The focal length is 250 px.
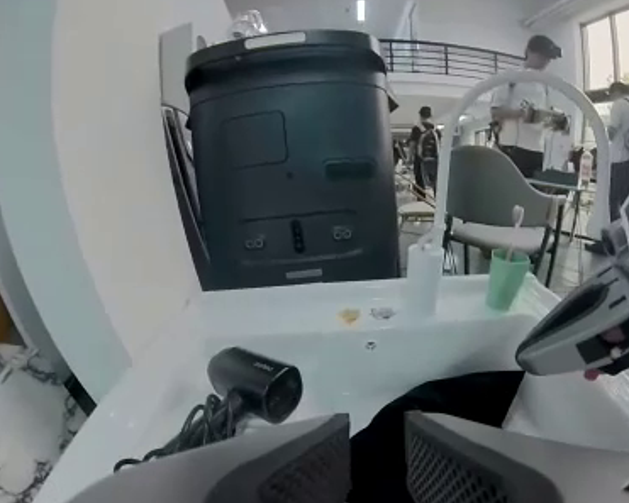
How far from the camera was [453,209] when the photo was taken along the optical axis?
3.006 ft

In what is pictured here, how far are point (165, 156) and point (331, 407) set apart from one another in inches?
21.42

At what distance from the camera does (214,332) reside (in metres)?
0.416

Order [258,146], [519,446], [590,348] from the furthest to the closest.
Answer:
[258,146] → [590,348] → [519,446]

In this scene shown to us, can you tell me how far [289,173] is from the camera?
25.05 inches

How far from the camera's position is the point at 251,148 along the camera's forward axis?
0.625 metres

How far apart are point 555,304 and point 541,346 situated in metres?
0.300

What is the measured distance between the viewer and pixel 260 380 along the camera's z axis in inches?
10.67

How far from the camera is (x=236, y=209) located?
675 millimetres

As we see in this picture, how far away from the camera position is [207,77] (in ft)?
1.898

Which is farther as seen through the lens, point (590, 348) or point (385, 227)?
point (385, 227)

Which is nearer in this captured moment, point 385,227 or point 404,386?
point 404,386

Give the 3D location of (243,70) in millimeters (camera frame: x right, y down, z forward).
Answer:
(-182, -429, 565)

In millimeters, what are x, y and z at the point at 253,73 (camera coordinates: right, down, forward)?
(-157, -419, 567)

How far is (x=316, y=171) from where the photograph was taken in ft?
2.077

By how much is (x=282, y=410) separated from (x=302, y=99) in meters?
0.630

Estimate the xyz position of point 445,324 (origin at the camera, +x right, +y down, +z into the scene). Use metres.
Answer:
(0.204, 0.114, 0.356)

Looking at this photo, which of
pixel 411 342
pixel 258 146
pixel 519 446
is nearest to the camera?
pixel 519 446

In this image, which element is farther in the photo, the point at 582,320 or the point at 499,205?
the point at 499,205

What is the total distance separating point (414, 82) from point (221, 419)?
661.3cm

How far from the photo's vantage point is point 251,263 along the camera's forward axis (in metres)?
0.712

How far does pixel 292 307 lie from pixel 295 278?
0.260 metres

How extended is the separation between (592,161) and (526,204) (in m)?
0.861
